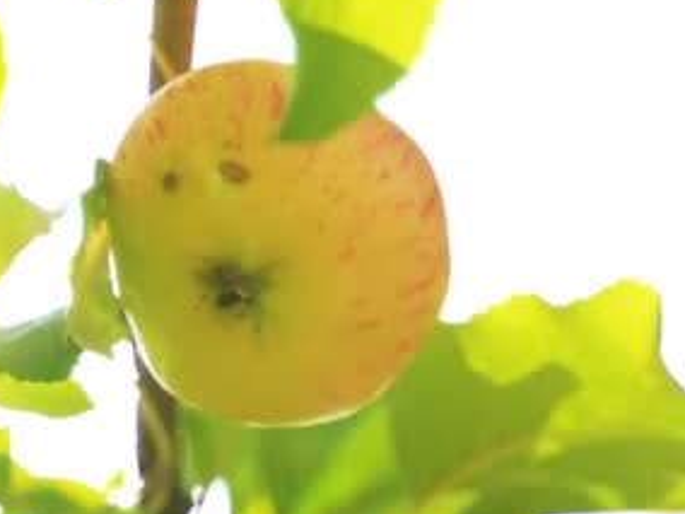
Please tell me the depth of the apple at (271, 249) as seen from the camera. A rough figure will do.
Approximately 58 centimetres.
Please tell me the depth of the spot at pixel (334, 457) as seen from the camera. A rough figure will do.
Approximately 60 centimetres.
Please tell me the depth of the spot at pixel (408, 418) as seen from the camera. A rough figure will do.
Approximately 59 centimetres.
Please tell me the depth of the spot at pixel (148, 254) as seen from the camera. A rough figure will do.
Approximately 56 centimetres.
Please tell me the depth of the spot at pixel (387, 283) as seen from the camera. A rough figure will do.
Approximately 58 centimetres.
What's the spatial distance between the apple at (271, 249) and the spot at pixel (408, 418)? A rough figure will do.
Approximately 4 centimetres.
